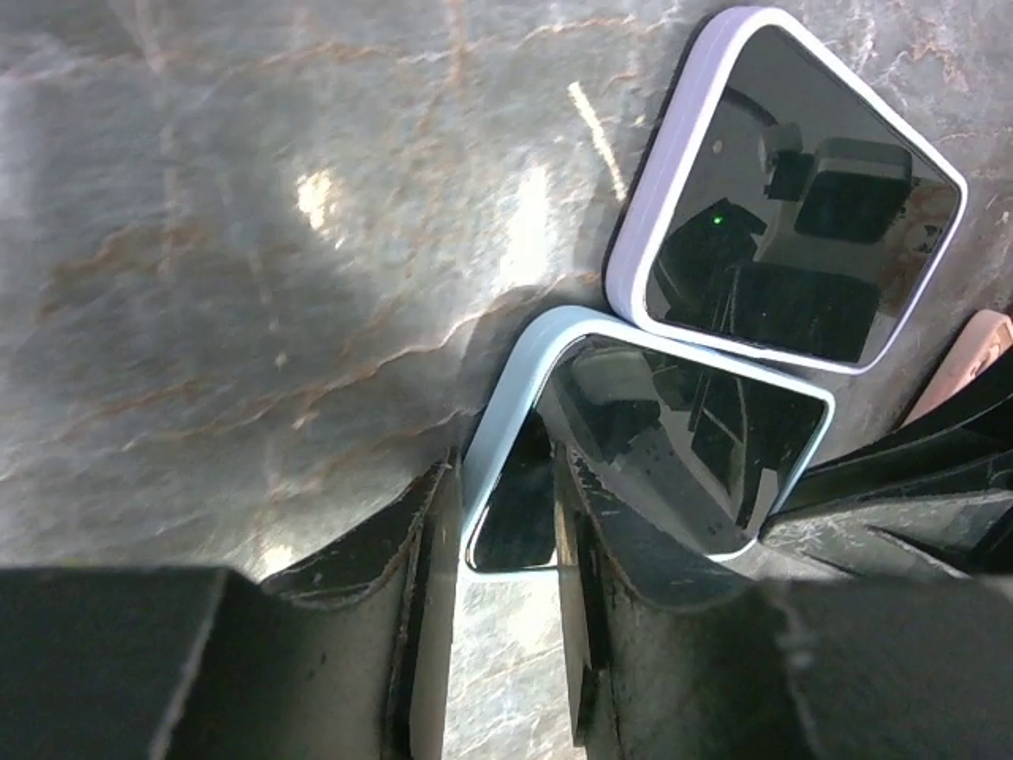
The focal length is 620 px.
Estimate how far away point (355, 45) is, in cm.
10.0
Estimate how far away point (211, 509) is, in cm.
12.2
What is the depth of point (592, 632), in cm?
8.0
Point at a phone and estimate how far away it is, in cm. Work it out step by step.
Position in the image: (793, 214)
Edge pixels: (739, 353), (849, 71)
Span in the image = √((849 − 739)² + (353 − 71)²) = 303 px
True span ≈ 7.7 cm
Depth = focal length × true span / span in the image = 620 × 7.7 / 303 = 15.8 cm
